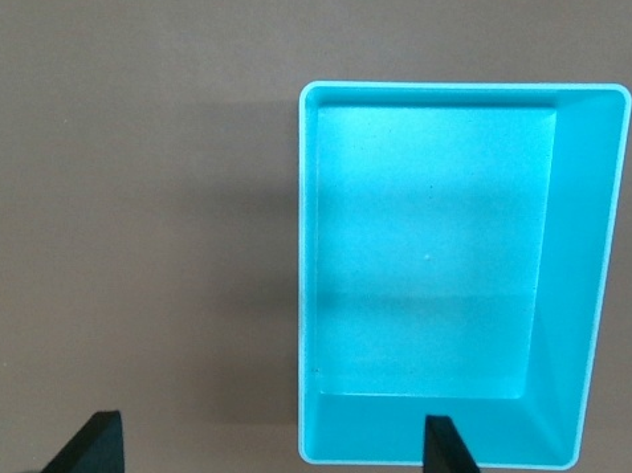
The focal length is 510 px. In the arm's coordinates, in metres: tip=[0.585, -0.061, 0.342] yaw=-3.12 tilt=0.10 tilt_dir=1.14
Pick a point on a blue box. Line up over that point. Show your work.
Blue box: at (457, 200)
Going straight down, the gripper lands at: (309, 249)
Error right in the image ≈ 0.139 m
Error up in the image ≈ 0.031 m
Image right, in the arm's axes = (cos(yaw), sin(yaw)) = (cos(-3.12), sin(-3.12)) = (-1.000, -0.022)
Image up, in the arm's axes = (-sin(yaw), cos(yaw)) = (0.022, -1.000)
Move = error right × image right + error up × image up = 0.139 × (-1.000, -0.022) + 0.031 × (0.022, -1.000) = (-0.138, -0.034) m
Target = tip + move = (0.585, -0.061) + (-0.138, -0.034) = (0.447, -0.095) m
Distance to move = √((-0.138)² + (-0.034)²) = 0.142 m
Already lined up (within 0.02 m)? 0.142 ≥ 0.02, so no
